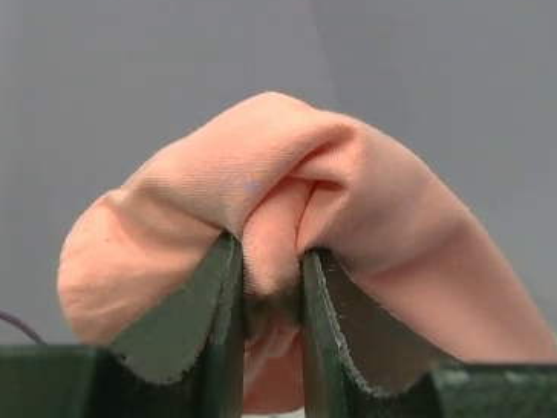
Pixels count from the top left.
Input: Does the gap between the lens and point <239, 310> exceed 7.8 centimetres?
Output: yes
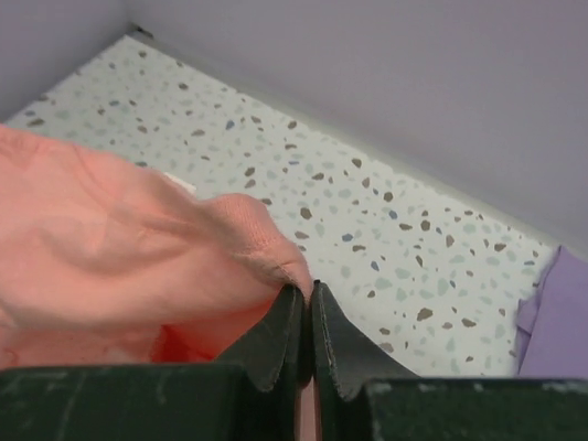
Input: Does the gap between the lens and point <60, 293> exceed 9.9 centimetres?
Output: yes
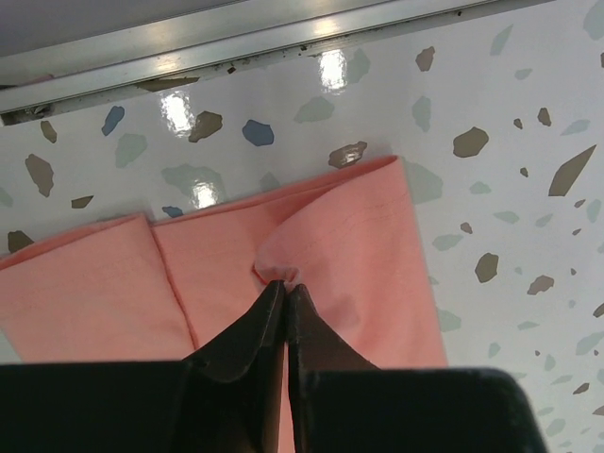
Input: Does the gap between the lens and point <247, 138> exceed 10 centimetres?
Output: yes
